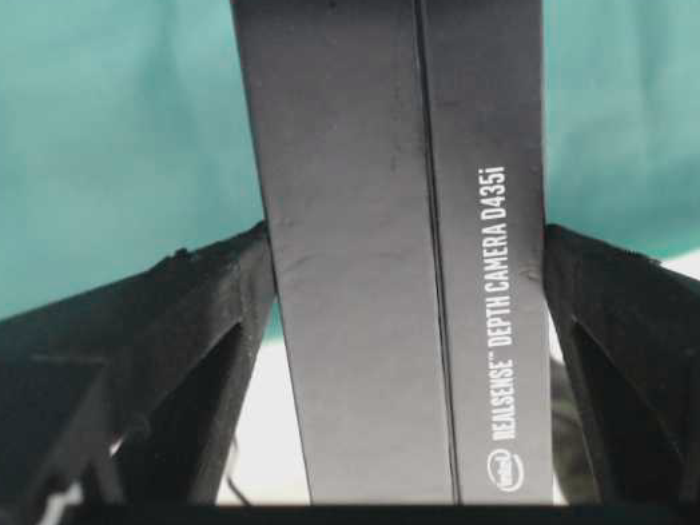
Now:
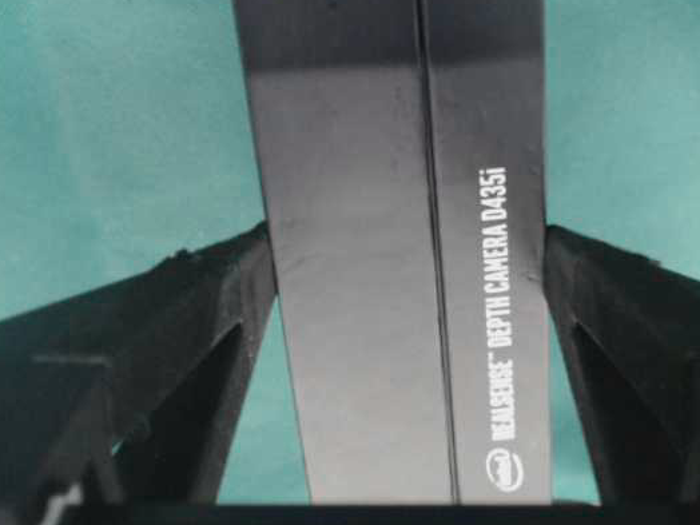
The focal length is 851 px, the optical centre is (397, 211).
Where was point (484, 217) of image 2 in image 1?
moved
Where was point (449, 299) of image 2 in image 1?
moved
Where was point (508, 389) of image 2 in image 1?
moved
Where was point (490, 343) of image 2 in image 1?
moved
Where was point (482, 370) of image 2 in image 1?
moved
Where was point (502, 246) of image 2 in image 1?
moved
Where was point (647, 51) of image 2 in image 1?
hidden
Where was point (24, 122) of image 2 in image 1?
[187, 124]
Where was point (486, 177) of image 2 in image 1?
moved
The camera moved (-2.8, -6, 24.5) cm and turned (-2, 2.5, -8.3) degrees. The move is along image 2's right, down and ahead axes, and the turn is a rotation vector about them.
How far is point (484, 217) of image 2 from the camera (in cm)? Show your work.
Same point in image 1: it moved, so can't triangulate
Estimated depth ~ 15.3 cm
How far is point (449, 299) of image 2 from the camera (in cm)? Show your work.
Same point in image 1: it moved, so can't triangulate
Estimated depth ~ 15.9 cm
